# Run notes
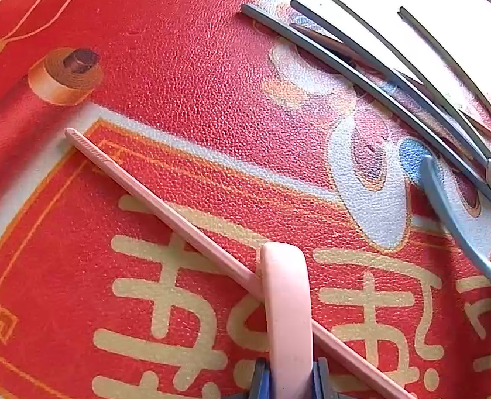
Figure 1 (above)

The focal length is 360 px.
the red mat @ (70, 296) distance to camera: 11.8 cm.
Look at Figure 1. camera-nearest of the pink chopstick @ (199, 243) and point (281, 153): The pink chopstick @ (199, 243).
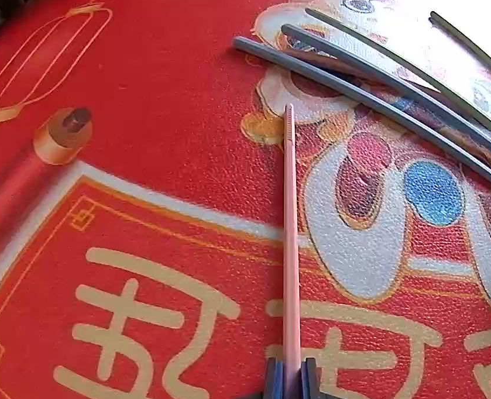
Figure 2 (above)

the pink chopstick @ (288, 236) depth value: 14.8 cm.
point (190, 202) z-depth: 16.2 cm.
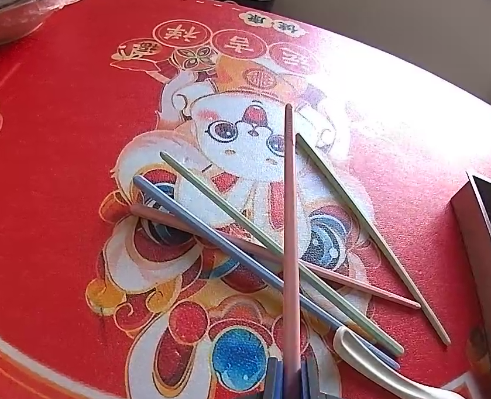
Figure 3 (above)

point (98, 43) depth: 37.0 cm.
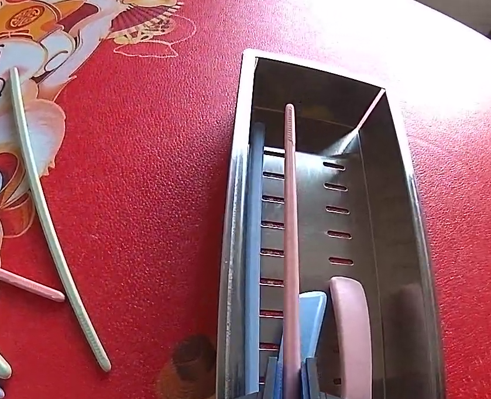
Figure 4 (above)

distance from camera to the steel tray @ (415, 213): 16.1 cm.
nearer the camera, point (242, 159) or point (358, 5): Point (242, 159).
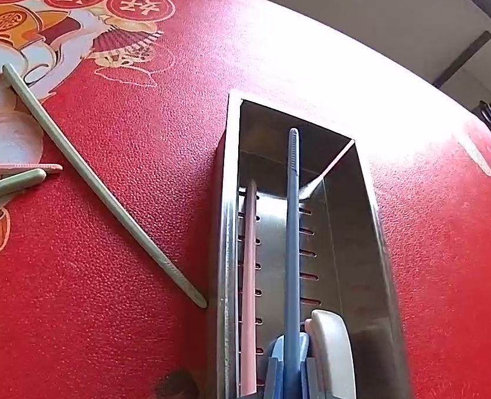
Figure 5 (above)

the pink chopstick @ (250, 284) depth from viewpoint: 18.0 cm.
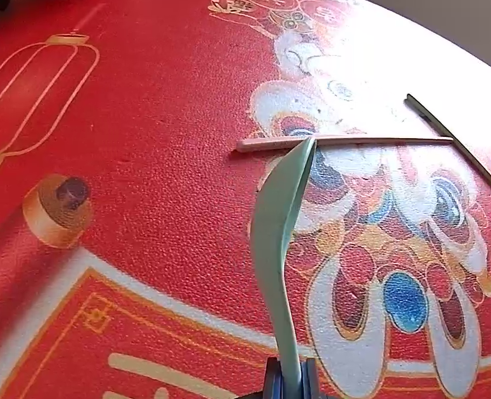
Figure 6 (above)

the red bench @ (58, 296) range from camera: 15.2 cm.
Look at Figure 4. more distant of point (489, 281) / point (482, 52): Point (482, 52).
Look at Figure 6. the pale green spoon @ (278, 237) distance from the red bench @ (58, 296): 11.2 cm.
